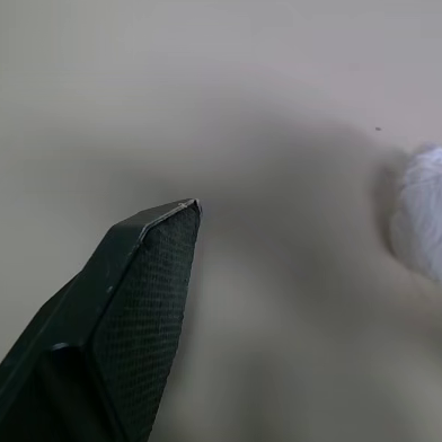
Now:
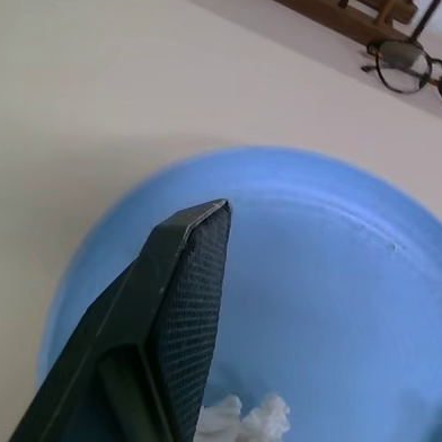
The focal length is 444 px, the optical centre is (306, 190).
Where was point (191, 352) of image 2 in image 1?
on the gripper
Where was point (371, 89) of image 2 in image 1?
out of view
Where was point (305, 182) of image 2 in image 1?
out of view
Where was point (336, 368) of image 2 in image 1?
out of view
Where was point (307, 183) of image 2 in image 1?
out of view
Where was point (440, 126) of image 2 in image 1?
out of view
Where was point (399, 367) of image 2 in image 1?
out of view
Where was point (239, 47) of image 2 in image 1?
out of view
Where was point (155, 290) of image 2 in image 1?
on the gripper
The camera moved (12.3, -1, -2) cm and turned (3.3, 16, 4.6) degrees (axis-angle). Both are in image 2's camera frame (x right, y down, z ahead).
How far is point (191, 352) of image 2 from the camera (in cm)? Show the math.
Match in image 1: it moves with the camera, so can't triangulate
Depth ~ 7.3 cm
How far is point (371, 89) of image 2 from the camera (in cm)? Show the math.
Match in image 1: out of view, so can't triangulate
Depth ~ 37.7 cm
